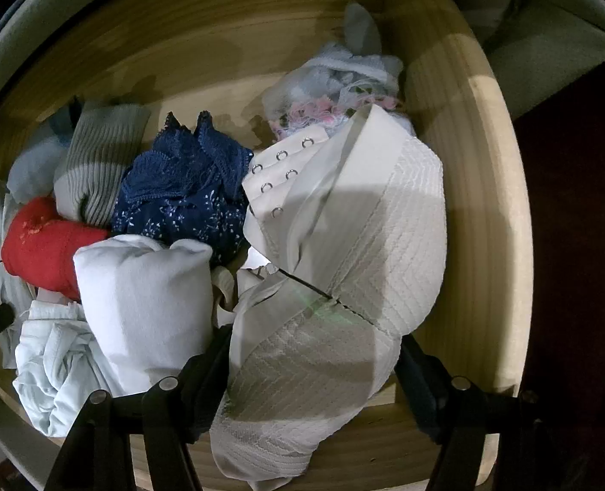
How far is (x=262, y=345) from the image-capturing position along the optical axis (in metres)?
0.08

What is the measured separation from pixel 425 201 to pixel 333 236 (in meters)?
0.04

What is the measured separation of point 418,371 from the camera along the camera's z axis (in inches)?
2.99

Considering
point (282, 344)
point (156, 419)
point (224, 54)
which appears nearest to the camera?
point (156, 419)

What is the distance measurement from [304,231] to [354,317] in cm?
3.2

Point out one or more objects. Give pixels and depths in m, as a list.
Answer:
- cream bra (356, 245): 0.082 m

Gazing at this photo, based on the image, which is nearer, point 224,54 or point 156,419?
point 156,419

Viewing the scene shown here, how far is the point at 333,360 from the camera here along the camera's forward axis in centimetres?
8.1

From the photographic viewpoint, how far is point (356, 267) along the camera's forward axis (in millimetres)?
82

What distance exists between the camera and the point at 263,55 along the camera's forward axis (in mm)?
164

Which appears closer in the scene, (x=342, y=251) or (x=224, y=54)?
(x=342, y=251)

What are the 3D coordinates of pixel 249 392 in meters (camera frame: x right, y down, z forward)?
(-0.019, 0.051, 0.081)

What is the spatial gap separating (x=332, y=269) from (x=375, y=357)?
1.33 inches

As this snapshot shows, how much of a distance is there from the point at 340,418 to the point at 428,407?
0.112 ft

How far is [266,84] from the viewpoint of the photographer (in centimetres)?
16.4

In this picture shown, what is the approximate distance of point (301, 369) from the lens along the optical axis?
0.08 meters

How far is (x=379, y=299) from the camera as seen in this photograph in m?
0.08

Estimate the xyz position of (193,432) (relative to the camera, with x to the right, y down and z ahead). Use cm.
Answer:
(-3.2, 5.2, 5.5)
